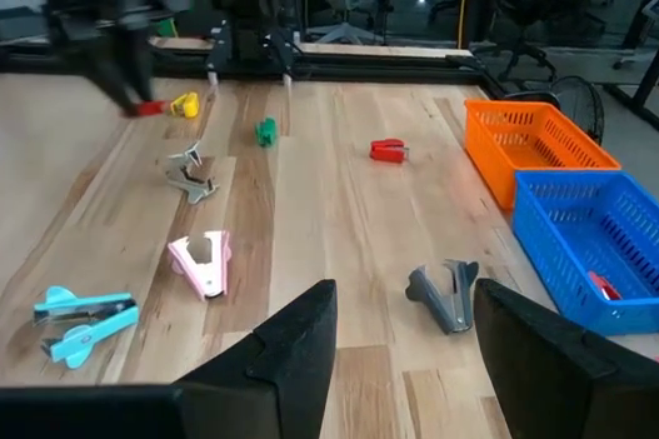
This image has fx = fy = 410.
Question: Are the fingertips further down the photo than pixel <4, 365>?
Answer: no

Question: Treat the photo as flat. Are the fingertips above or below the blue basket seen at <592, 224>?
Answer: below

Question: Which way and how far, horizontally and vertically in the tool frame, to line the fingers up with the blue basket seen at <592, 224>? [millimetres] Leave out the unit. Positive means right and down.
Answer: [+204, +83]

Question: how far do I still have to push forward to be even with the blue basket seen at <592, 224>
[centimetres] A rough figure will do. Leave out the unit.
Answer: 28

